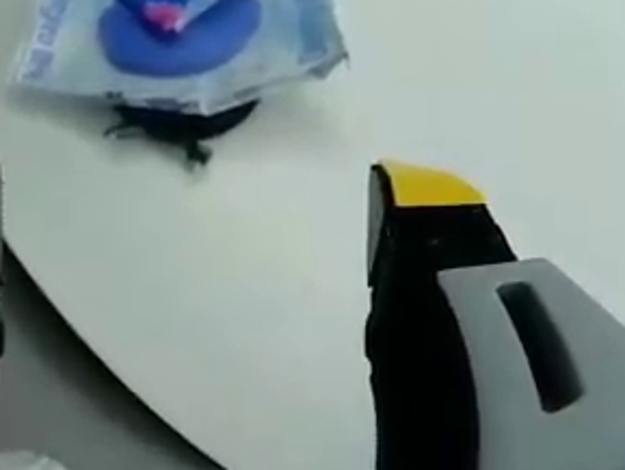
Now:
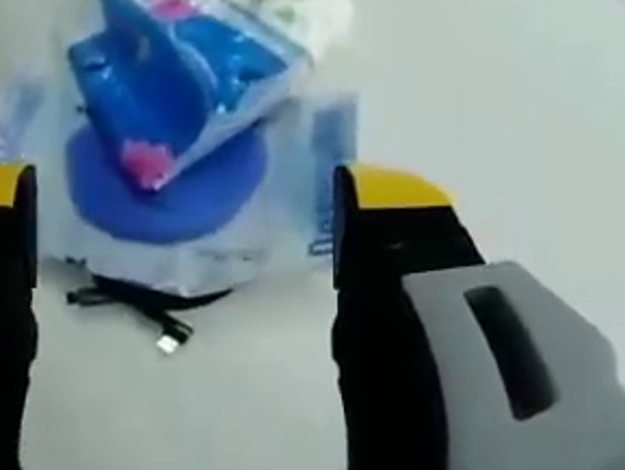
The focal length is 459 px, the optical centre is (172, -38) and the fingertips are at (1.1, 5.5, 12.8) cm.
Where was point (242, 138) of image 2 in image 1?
out of view
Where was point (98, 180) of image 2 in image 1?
[127, 37]
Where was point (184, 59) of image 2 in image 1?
out of view
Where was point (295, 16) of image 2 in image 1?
out of view
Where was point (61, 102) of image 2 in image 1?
out of view
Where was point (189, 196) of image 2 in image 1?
[201, 37]
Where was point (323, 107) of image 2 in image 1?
out of view
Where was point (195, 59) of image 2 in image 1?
out of view
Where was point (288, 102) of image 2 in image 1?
out of view
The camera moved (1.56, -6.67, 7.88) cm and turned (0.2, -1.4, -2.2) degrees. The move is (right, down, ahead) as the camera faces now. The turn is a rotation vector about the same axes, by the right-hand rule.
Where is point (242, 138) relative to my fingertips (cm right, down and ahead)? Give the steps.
Same point in image 1: out of view, so can't triangulate
Depth by eye ≈ 22.9 cm
Right of the camera ≈ 3.7 cm
Down from the camera ≈ 9.3 cm
Offset = (right, down, depth) − fingertips = (3.7, 9.3, 22.9) − (1.1, 5.5, 12.8) = (2.6, 3.8, 10.1) cm
Between the fingers? no
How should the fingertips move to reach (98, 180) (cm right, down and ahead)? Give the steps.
Same point in image 1: (127, 37)
Lens distortion: too large to triangulate
Depth by eye ≈ 22.3 cm
Right of the camera ≈ -4.0 cm
Down from the camera ≈ 11.7 cm
Offset = (right, down, depth) − fingertips = (-4.0, 11.7, 22.3) − (1.1, 5.5, 12.8) = (-5.1, 6.2, 9.5) cm
Between the fingers? no
